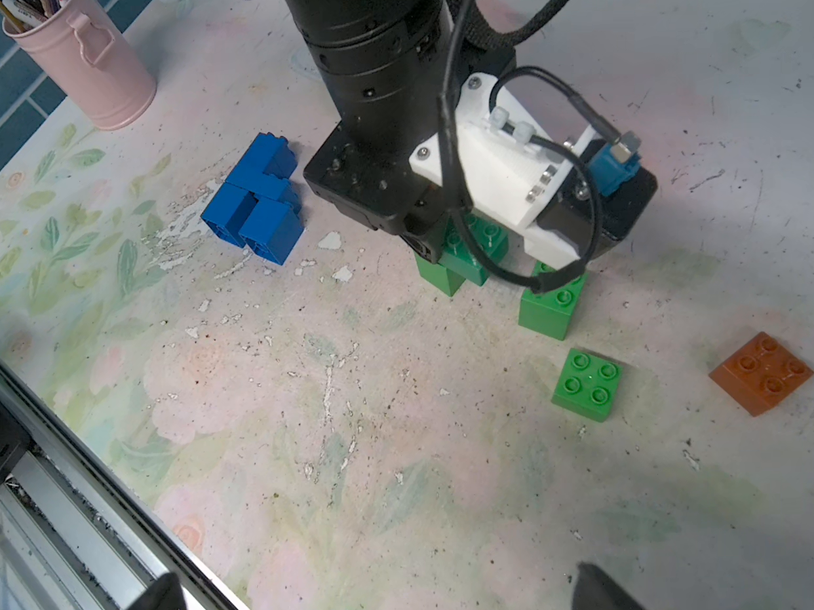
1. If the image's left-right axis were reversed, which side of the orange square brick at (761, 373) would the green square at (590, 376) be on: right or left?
Right.
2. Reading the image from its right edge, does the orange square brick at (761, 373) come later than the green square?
No.
